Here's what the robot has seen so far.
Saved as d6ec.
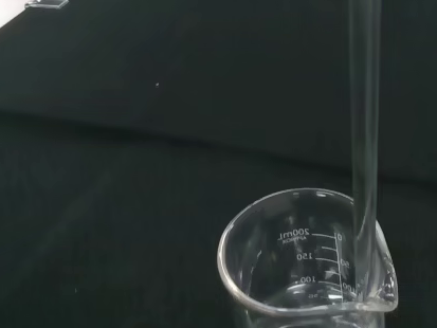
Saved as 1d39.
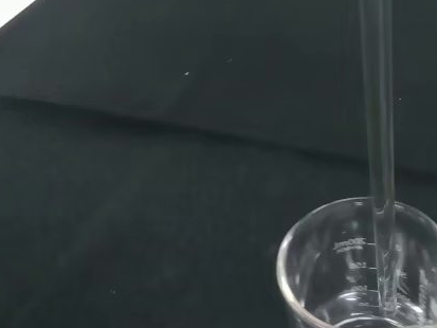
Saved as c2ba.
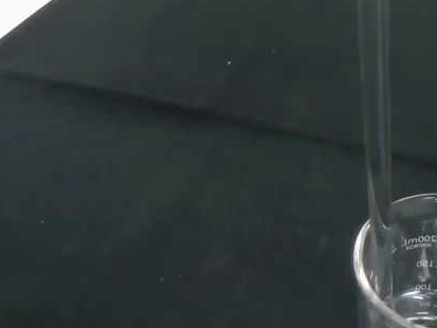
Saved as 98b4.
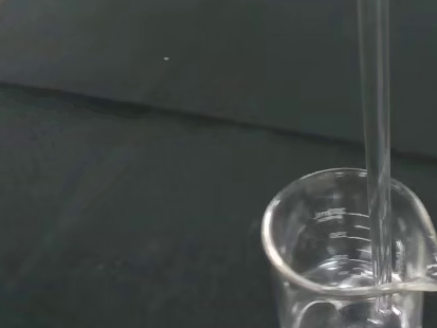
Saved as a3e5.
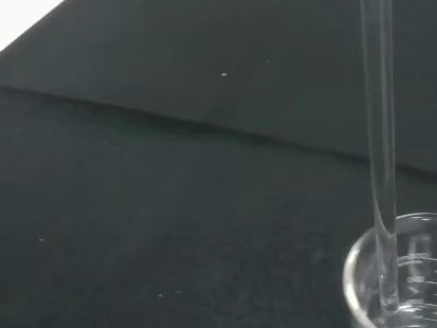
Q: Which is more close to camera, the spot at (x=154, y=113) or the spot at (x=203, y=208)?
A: The spot at (x=203, y=208).
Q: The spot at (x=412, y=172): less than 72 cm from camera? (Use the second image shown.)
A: Yes.
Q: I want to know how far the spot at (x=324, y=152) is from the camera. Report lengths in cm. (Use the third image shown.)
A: About 43.3 cm.
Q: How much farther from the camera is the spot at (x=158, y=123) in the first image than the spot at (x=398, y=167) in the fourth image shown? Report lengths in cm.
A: 9.5 cm.
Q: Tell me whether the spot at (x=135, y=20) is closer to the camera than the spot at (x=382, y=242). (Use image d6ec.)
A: No.
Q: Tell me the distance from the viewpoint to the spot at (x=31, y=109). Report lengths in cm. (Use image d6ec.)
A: About 55.7 cm.
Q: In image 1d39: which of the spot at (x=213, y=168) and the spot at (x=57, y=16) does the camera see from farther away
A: The spot at (x=57, y=16).
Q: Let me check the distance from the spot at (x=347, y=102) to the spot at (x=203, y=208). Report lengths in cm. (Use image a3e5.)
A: About 14.4 cm.
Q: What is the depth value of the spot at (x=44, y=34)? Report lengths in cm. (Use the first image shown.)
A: About 66.0 cm.
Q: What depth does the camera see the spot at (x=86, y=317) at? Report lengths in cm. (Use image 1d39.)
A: About 37.5 cm.
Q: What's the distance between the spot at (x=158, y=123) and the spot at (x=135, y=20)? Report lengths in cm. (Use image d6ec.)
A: About 18.5 cm.
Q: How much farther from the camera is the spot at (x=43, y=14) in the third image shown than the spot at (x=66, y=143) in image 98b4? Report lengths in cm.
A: 15.0 cm.
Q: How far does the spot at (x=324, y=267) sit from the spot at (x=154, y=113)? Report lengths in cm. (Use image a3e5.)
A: About 20.1 cm.
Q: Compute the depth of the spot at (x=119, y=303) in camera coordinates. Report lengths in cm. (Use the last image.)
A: About 38.5 cm.
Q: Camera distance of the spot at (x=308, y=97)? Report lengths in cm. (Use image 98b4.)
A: About 48.3 cm.
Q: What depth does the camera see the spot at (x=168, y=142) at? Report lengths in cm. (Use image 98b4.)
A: About 46.8 cm.
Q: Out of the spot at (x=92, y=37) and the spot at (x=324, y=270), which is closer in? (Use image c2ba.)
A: The spot at (x=324, y=270).
